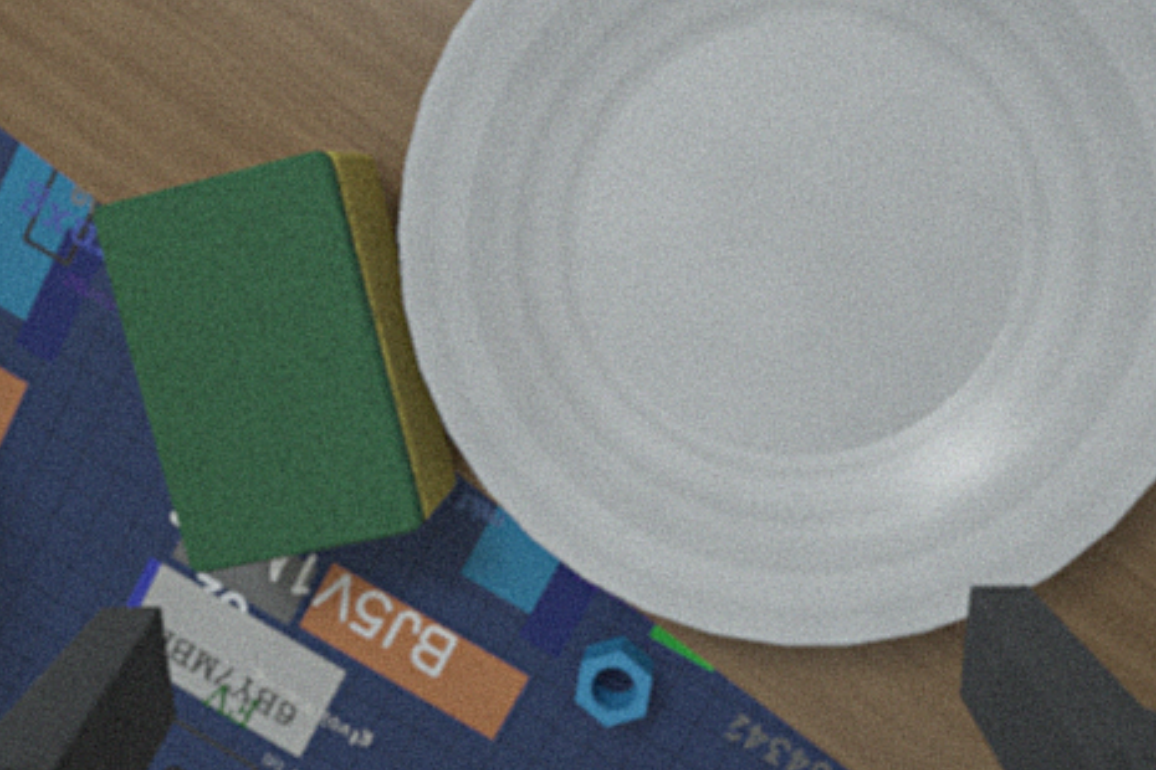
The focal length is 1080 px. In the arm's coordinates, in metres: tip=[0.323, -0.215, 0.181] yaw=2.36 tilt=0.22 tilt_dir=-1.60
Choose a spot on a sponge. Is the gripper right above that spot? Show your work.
Sponge: at (277, 358)
Spot straight below the gripper: (651, 406)
Gap right in the picture ~ -0.088 m
Gap up in the picture ~ 0.018 m
Picture right, in the arm's axes = (cos(yaw), sin(yaw)) = (cos(2.36), sin(2.36)) = (-0.710, 0.704)
Picture up, in the arm's axes = (-sin(yaw), cos(yaw)) = (-0.704, -0.710)
Move = gap right * picture right + gap up * picture up = -0.088 * (-0.710, 0.704) + 0.018 * (-0.704, -0.710) = (0.050, -0.075) m
New position = tip + move = (0.323, -0.215) + (0.050, -0.075) = (0.373, -0.290) m
Length of the move = sqrt(0.050**2 + (-0.075)**2) = 0.090 m
Lined up (within 0.02 m)? 0.090 >= 0.02, so no
